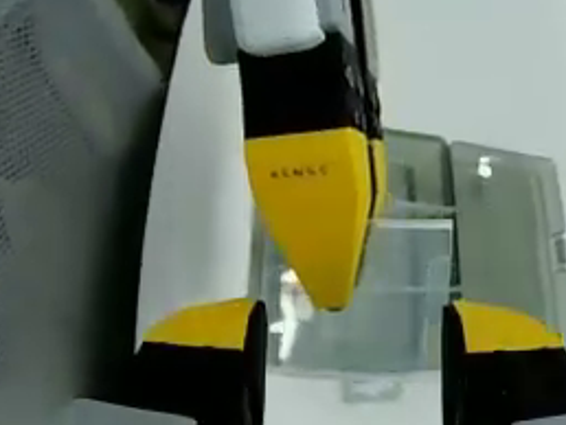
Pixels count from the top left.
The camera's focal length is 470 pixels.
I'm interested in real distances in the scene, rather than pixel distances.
The estimated distance from the spot at (299, 318) to the spot at (332, 5) is 9.3 inches.
Out of the spot at (323, 25) and the spot at (393, 248), closest to the camera is the spot at (323, 25).
The distance separating the spot at (292, 233) and the spot at (240, 351) is roughly 1.4 inches.
The range from the camera to the spot at (292, 233) is 4.6 inches.
The straight-line distance between the spot at (323, 25) and the spot at (413, 423) is 11.4 inches.
The camera sees the spot at (332, 5) at a depth of 3.8 inches.
The distance between the camera and the spot at (240, 351) comes out to 3.6 inches.
In camera coordinates, the spot at (299, 318) has a depth of 11.8 inches.
